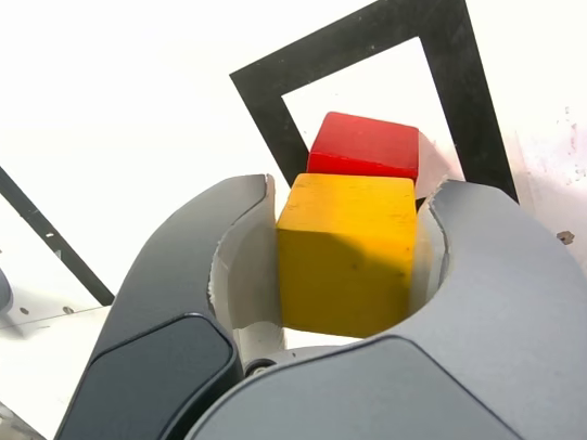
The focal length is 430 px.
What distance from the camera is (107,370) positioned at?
0.07 m

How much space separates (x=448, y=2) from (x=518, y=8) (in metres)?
0.02

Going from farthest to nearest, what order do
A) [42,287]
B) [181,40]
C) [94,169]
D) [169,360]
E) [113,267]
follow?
[42,287]
[113,267]
[94,169]
[181,40]
[169,360]

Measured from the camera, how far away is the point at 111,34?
0.621 ft

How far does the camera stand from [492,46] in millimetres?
159

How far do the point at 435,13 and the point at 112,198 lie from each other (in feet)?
0.64

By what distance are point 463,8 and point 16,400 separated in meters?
0.57

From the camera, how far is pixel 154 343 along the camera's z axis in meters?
0.07

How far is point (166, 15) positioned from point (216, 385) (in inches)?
6.58

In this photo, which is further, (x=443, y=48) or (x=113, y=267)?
(x=113, y=267)

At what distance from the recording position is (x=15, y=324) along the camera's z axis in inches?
14.46

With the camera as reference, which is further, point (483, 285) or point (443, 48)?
point (443, 48)

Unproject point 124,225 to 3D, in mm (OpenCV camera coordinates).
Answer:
(-106, 4, 260)

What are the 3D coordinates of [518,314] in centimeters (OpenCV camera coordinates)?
(3.5, 1.5, 6.6)

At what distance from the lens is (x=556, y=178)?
0.594 ft

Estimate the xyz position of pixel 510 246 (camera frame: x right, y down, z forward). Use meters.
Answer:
(0.040, 0.005, 0.080)

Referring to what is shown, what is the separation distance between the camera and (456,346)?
0.06 meters

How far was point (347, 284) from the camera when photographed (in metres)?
0.12

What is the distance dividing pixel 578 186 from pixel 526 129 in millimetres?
36

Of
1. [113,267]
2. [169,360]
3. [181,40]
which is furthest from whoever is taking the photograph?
[113,267]

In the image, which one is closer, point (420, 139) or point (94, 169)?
point (420, 139)

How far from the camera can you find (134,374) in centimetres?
6.6

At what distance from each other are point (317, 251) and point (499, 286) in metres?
0.05
